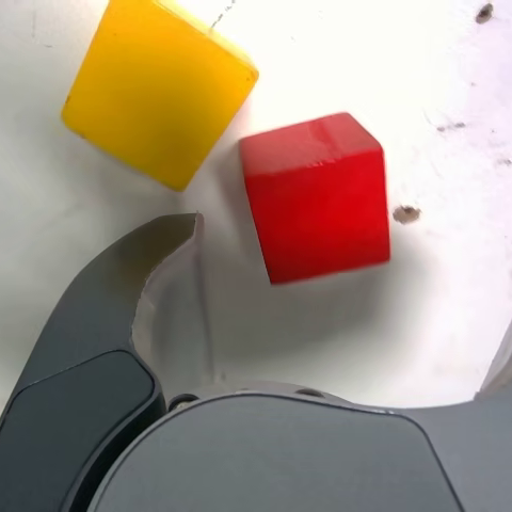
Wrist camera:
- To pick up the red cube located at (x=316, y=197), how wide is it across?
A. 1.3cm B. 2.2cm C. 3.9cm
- C.
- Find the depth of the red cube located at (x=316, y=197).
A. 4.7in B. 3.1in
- A.
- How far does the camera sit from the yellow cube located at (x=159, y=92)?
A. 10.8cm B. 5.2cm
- A.
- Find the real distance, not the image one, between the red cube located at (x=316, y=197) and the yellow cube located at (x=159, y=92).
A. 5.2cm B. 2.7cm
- A.
